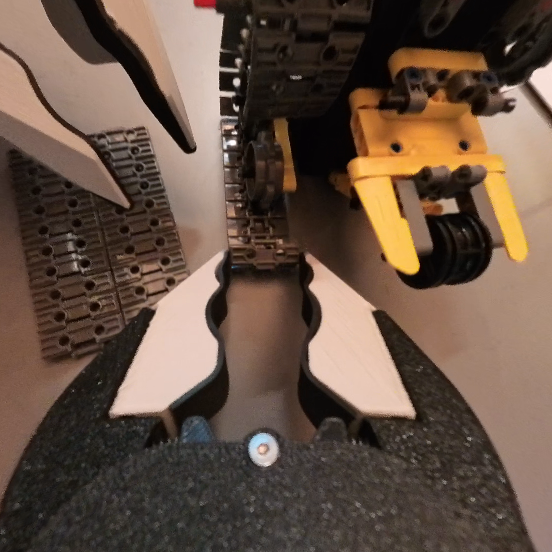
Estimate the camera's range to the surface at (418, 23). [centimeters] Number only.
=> 9.3
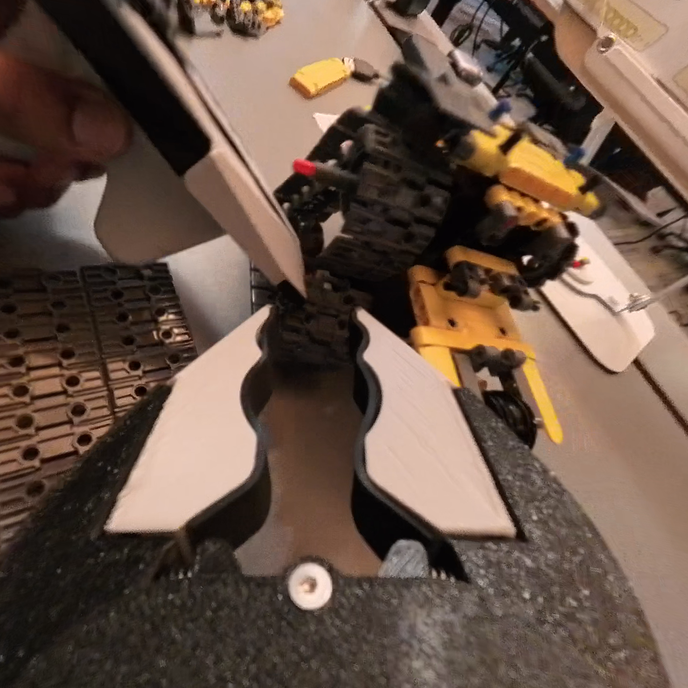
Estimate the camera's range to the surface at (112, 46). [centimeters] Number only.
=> 9.0
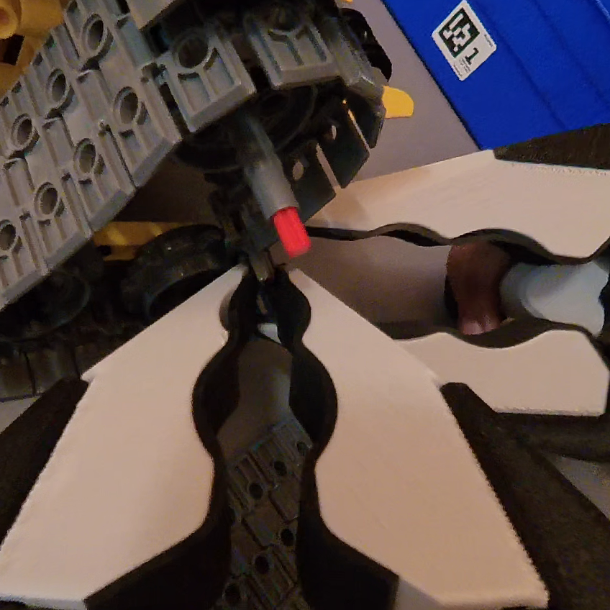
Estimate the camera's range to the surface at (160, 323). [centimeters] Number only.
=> 10.8
